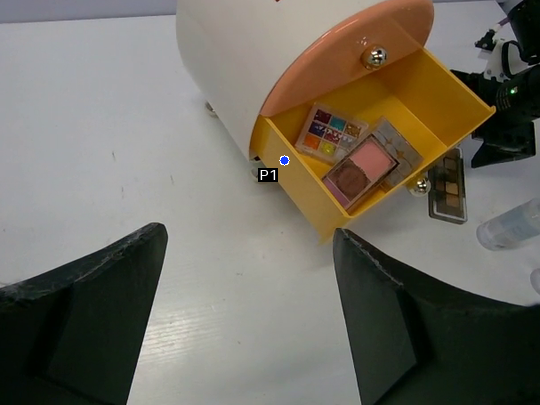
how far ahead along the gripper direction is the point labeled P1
151 mm
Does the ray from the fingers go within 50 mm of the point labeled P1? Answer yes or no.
No
